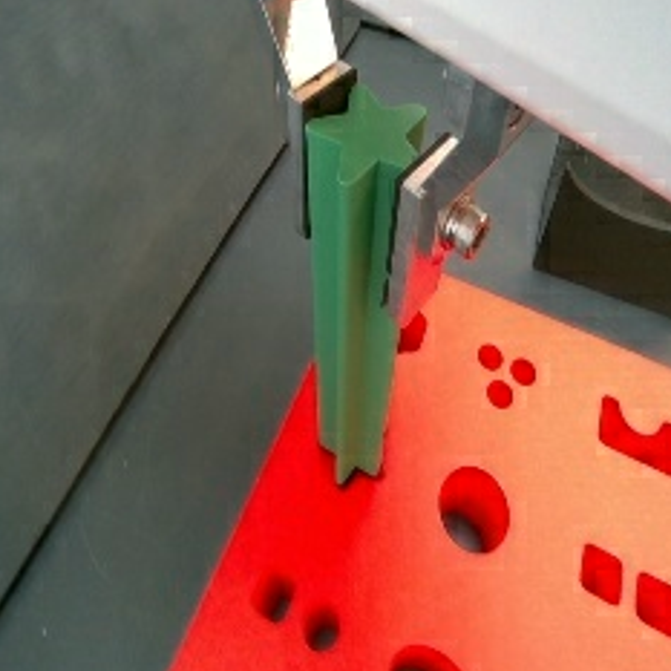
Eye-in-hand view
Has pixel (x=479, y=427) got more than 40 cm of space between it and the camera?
No.
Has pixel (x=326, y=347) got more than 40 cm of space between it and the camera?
No.
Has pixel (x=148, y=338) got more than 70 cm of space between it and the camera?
No.
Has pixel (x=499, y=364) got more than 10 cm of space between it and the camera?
Yes.
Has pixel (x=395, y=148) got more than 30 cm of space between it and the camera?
No.
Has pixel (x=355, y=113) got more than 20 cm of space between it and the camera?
No.
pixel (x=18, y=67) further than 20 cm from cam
Yes.
